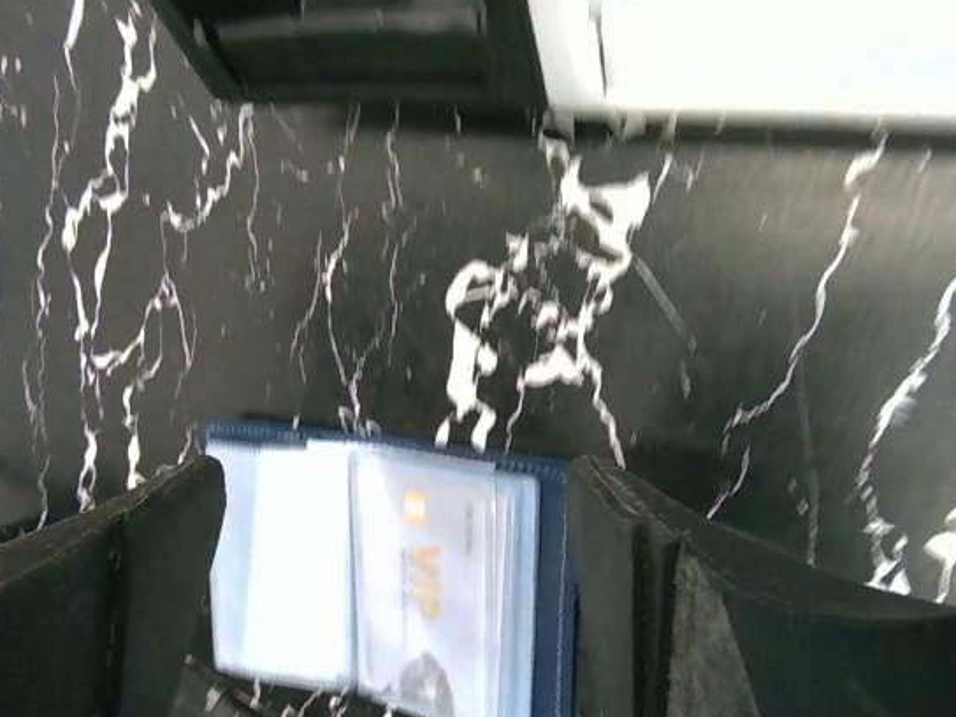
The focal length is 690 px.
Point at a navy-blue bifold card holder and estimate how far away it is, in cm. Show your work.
Location: (392, 570)
Opposite edges: (374, 697), (407, 440)
Size in pixels = sqrt((407 - 374)^2 + (697 - 440)^2) = 259 px
Actual size: about 9.9 cm
Depth = focal length * actual size / size in pixels = 690 * 9.9 / 259 = 26.4 cm
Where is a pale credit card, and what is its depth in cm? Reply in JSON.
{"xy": [424, 517], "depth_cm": 23.6}
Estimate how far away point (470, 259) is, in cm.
22.7
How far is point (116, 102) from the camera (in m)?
0.30
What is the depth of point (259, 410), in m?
0.28
